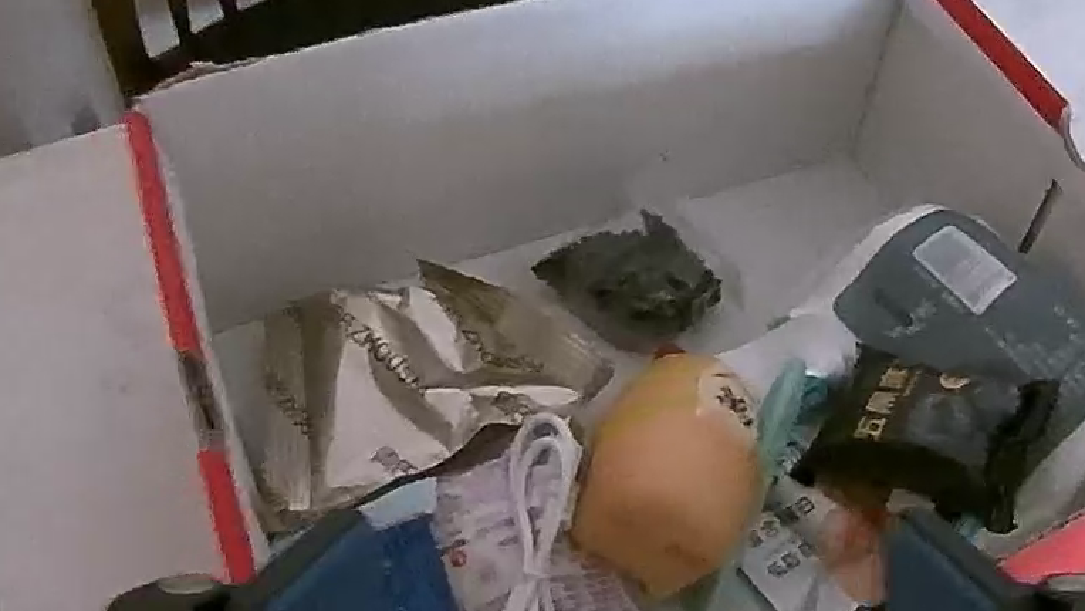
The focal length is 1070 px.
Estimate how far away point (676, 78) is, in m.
0.366
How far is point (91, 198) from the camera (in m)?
0.392
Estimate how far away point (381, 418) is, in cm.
30.1
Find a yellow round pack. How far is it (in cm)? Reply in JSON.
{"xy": [666, 479], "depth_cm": 26.9}
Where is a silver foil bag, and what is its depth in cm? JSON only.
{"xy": [418, 365], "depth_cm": 31.0}
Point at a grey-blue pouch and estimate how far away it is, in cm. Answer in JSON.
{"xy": [986, 309], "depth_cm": 32.8}
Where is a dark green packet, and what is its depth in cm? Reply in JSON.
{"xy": [638, 280], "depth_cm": 36.6}
